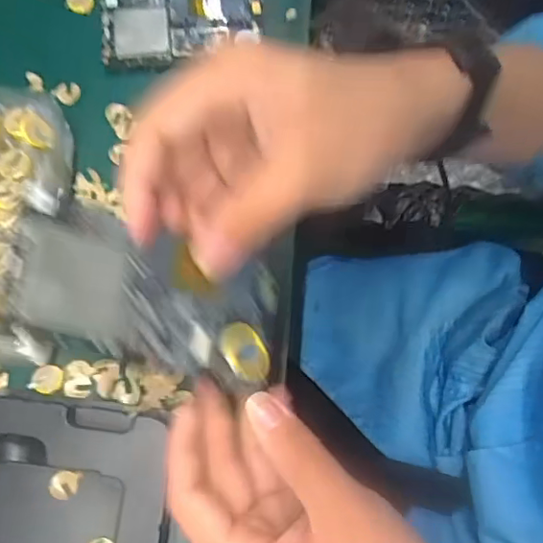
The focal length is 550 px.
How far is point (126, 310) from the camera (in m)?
0.247
